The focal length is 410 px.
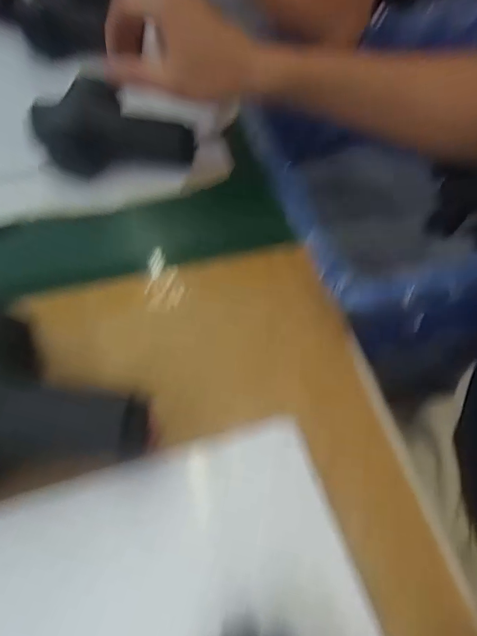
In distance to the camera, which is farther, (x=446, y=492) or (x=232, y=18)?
(x=232, y=18)

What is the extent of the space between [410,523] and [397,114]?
0.31 m

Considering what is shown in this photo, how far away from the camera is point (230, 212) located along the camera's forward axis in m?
0.40

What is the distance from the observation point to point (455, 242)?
66.0cm

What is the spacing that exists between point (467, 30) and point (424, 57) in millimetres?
344

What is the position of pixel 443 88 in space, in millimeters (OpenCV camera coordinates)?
(161, -180, 326)

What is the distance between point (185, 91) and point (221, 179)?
8.0 cm

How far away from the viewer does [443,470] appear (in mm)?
337

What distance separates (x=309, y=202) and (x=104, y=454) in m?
0.49

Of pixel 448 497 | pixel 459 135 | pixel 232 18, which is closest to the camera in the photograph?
pixel 448 497

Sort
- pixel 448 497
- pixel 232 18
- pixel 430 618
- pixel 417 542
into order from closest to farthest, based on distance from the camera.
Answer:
1. pixel 430 618
2. pixel 417 542
3. pixel 448 497
4. pixel 232 18

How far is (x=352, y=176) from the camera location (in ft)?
2.00

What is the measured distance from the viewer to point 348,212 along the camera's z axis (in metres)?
0.64

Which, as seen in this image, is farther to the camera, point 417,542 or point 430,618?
point 417,542

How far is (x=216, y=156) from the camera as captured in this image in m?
0.39

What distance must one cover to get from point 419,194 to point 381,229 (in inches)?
2.89

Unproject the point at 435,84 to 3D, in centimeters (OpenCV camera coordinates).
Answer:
(15.4, -18.2, 32.4)

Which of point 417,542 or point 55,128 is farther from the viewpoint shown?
point 55,128

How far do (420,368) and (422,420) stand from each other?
0.154ft

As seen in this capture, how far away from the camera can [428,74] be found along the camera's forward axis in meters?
0.32

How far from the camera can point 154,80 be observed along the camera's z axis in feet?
1.19

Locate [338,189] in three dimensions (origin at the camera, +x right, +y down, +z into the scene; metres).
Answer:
(0.148, -0.190, 0.616)

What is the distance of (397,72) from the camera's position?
321 millimetres
